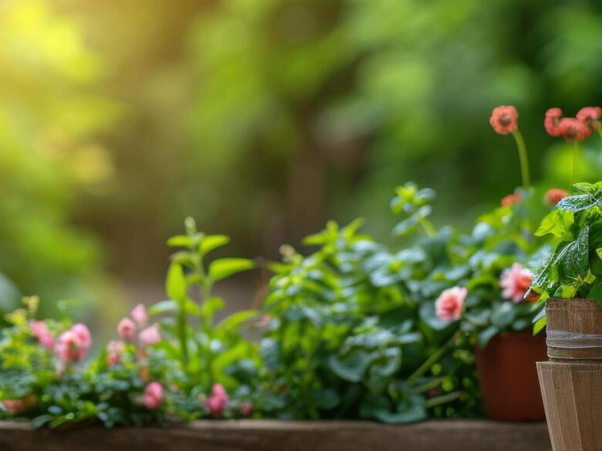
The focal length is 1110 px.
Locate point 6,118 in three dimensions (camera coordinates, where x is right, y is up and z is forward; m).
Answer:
(-2.35, 0.85, 8.73)

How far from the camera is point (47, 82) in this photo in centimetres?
906

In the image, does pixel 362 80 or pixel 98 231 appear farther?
pixel 98 231

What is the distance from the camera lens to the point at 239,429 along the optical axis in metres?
2.59

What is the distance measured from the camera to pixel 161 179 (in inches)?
502

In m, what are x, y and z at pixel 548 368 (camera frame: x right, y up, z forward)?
(0.42, -0.24, 1.90)

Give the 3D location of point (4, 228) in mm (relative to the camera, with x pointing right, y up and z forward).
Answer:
(-2258, -19, 8309)

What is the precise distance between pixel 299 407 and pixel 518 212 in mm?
729

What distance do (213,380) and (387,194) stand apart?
3.78 meters

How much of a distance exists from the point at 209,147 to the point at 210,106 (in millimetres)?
410

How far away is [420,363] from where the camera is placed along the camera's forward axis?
111 inches

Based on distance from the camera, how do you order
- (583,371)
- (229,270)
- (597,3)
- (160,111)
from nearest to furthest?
(583,371)
(229,270)
(597,3)
(160,111)

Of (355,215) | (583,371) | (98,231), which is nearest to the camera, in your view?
(583,371)

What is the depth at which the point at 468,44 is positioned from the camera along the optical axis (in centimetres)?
608

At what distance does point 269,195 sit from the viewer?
32.3ft

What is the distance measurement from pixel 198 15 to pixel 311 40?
2.10m

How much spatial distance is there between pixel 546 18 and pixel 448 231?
3.45 meters

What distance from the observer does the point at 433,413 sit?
2.79m

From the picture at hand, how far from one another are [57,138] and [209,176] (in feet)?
6.87

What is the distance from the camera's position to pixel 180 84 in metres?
10.8

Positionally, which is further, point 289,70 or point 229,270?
point 289,70

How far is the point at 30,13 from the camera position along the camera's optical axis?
873cm

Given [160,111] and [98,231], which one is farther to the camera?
[98,231]
